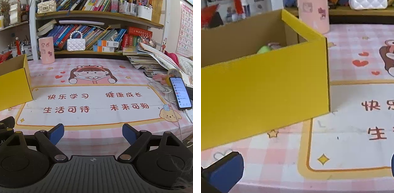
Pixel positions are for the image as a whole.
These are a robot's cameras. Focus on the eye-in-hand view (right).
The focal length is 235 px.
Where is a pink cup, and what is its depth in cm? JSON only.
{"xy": [312, 4], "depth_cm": 58.9}
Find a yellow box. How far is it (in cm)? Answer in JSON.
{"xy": [242, 97], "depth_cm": 27.7}
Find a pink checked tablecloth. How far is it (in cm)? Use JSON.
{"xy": [270, 172], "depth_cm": 26.2}
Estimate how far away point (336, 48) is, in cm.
55.5
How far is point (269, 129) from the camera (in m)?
0.321
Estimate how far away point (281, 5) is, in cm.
70.0
